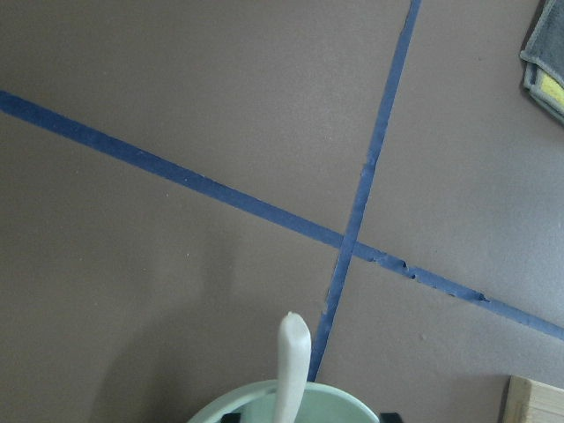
distance from camera to the surface at [259, 367]? I need it in cm. Return JSON.
Answer:
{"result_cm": 24.4}
how far is the surface at [95, 211] from the surface at [65, 67] in real life
I need it in cm. Return JSON.
Answer:
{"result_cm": 7.6}
Is it more than 14 cm from the camera to the surface at [95, 211]? Return JSON.
Answer:
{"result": true}
I wonder if the surface at [71, 335] is further away from the camera than the surface at [435, 130]. Return JSON.
Answer:
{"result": false}
